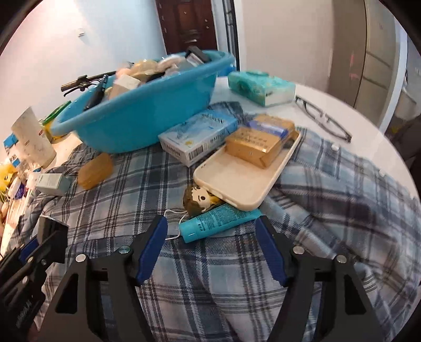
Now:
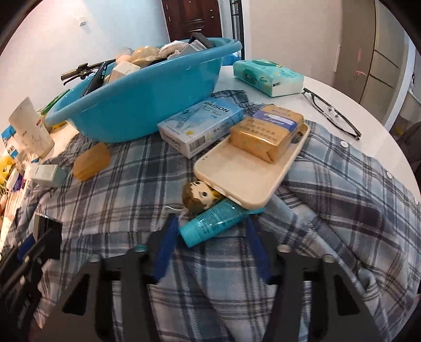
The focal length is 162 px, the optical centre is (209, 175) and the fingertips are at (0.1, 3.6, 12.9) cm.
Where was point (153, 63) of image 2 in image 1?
[152, 77]
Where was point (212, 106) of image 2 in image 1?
[209, 118]
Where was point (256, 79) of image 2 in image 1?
[250, 90]
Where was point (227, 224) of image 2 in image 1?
[225, 224]
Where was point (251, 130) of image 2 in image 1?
[245, 139]
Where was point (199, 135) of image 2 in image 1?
[197, 144]
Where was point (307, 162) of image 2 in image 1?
[298, 166]
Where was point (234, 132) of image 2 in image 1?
[229, 141]
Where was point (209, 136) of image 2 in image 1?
[206, 145]
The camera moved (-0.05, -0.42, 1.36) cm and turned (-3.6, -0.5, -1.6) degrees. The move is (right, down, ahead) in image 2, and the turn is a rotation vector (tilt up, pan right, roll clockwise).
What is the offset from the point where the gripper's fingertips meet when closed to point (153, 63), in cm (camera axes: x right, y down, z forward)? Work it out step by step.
Same point in image 1: (152, 77)
Lens distortion: too large to triangulate
Depth by eye ≈ 21.7 cm
Right of the camera ≈ -9.7 cm
Down from the camera ≈ -19.3 cm
From the fingertips = (right, down, depth) − fingertips = (-9.7, -19.3, 21.7) − (0.1, 3.6, 12.9) = (-9.8, -22.9, 8.8) cm
If I closed now, would that point be between the fingertips? no
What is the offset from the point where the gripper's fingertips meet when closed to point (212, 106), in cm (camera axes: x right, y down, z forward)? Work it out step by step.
Same point in image 1: (209, 118)
Lens distortion: small
Corrected for the turn = (209, 118) rotated by (3.6, 0.5, 1.6) degrees = (212, 106)
Shift in x = 212 − 212 = 0 px, too small to triangulate
Depth by eye ≈ 18.5 cm
Right of the camera ≈ 0.4 cm
Down from the camera ≈ -8.4 cm
From the fingertips = (right, down, depth) − fingertips = (0.4, -8.4, 18.5) − (0.1, 3.6, 12.9) = (0.3, -12.0, 5.6) cm
If I closed now, would that point be between the fingertips? no
